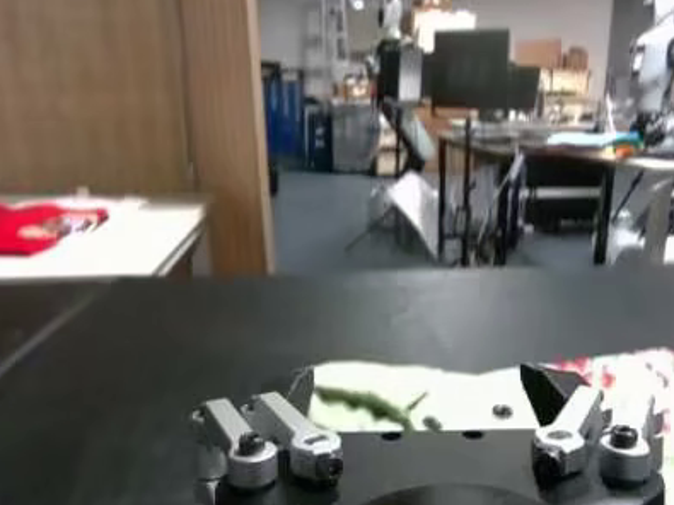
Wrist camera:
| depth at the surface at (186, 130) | 148.8cm |
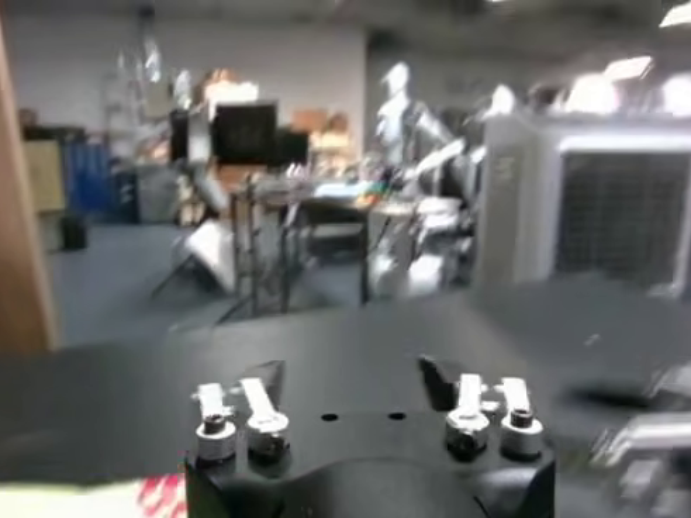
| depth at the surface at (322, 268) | 396.1cm |
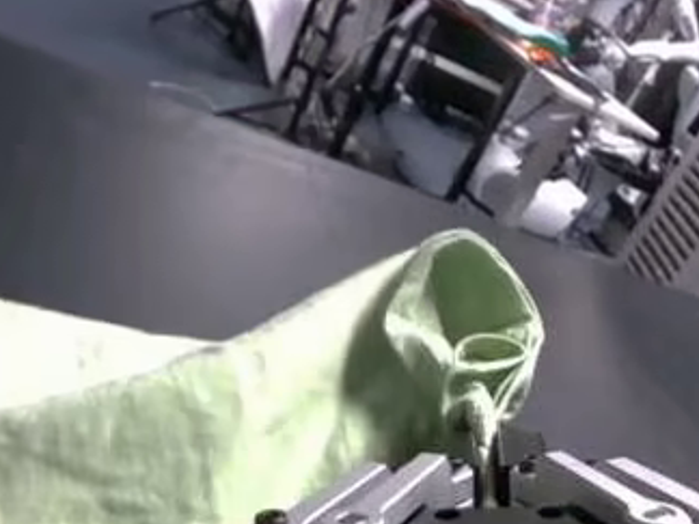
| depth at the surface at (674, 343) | 63.9cm |
